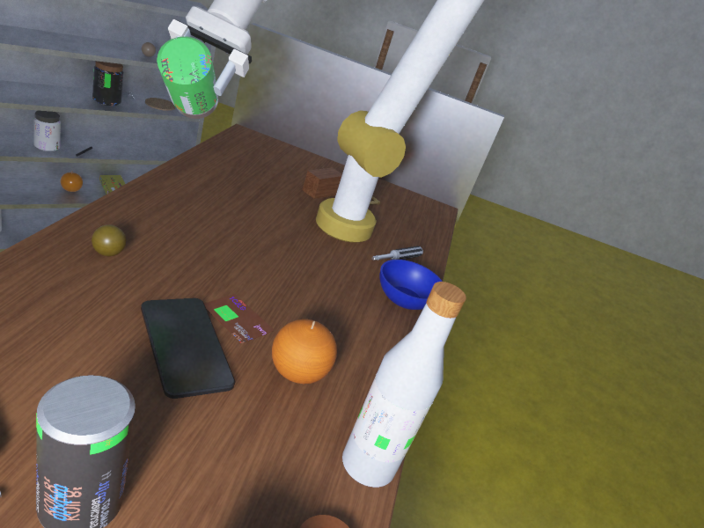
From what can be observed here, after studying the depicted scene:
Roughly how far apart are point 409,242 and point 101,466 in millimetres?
741

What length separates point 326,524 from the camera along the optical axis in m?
0.504

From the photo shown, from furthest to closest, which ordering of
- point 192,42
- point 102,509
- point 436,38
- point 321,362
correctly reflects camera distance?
point 436,38 > point 192,42 > point 321,362 > point 102,509

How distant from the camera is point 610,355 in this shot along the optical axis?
2.235 meters

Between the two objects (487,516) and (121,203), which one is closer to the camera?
(121,203)

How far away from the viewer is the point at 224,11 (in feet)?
2.381

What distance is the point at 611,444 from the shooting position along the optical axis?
5.821ft

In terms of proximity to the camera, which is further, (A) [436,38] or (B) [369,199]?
(B) [369,199]

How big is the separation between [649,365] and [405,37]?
163.0cm

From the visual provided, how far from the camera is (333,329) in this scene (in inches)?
30.47

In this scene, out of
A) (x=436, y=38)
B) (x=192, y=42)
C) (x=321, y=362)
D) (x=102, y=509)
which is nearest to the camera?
(x=102, y=509)

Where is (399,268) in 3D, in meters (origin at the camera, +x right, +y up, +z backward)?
(0.077, -0.008, -0.914)

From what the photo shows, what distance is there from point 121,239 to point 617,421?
5.742 feet

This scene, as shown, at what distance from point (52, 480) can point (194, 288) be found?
14.63 inches

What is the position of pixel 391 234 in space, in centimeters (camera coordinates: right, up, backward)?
(7.5, 5.6, -107.0)

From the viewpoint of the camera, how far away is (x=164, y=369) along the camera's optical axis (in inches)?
24.17

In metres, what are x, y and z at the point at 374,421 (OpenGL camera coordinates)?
(0.022, -0.152, -0.538)

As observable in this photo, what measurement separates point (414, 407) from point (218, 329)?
0.299 m

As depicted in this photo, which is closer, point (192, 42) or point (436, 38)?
point (192, 42)

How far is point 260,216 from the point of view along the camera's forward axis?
3.209 ft

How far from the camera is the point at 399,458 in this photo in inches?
22.11

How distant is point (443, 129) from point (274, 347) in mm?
740

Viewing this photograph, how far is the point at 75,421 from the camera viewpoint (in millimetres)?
398
